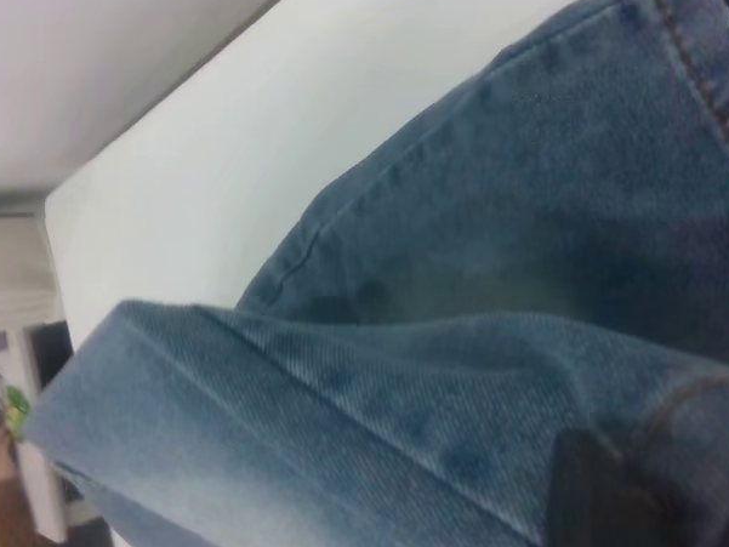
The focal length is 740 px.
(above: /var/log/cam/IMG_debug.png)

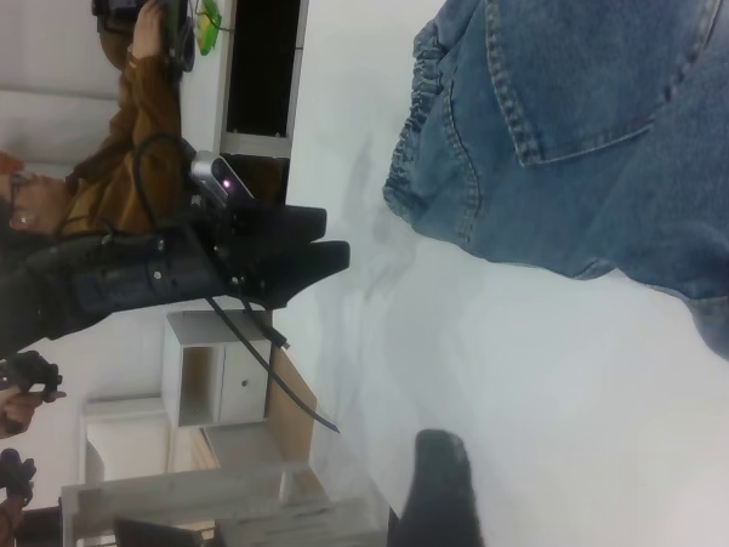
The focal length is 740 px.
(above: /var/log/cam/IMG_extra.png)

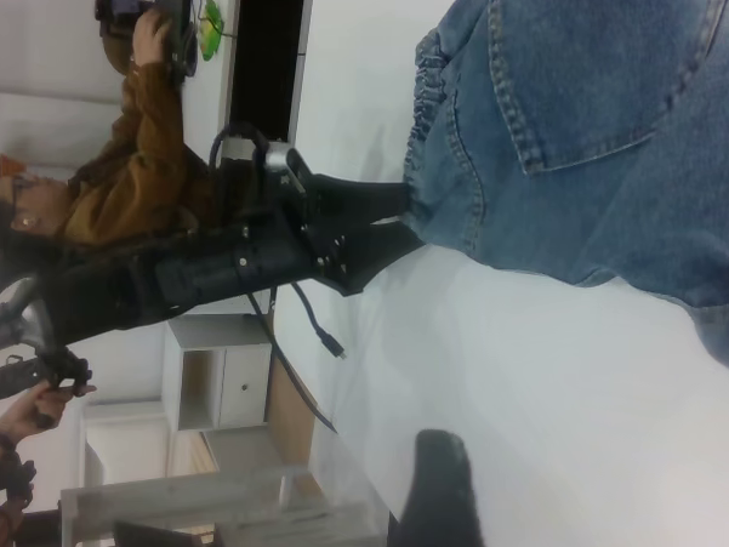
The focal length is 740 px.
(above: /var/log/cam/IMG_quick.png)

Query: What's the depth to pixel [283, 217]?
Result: 46.9 cm
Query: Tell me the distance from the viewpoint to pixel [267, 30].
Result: 175.0 cm
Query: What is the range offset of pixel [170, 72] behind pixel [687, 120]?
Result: 182.7 cm
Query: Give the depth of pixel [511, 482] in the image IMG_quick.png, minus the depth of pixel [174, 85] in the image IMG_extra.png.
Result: -209.8 cm
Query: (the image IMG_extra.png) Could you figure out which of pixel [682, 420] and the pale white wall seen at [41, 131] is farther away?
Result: The pale white wall seen at [41, 131]
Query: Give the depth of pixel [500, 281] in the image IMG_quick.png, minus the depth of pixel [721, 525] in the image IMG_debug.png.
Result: 35.7 cm
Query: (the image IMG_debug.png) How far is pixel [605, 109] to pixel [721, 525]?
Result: 18.0 cm
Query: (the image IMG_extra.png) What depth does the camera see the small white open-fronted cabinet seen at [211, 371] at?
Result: 266.8 cm
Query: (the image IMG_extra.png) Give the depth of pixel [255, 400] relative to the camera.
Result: 274.8 cm
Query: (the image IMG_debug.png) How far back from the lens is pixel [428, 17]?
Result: 32.5 cm
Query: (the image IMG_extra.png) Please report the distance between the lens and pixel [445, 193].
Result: 45.0 cm
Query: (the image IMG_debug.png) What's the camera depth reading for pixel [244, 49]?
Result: 45.1 cm
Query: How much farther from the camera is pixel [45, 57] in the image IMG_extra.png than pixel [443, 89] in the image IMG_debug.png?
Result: 217.9 cm
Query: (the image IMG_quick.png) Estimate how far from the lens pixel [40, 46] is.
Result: 248.6 cm
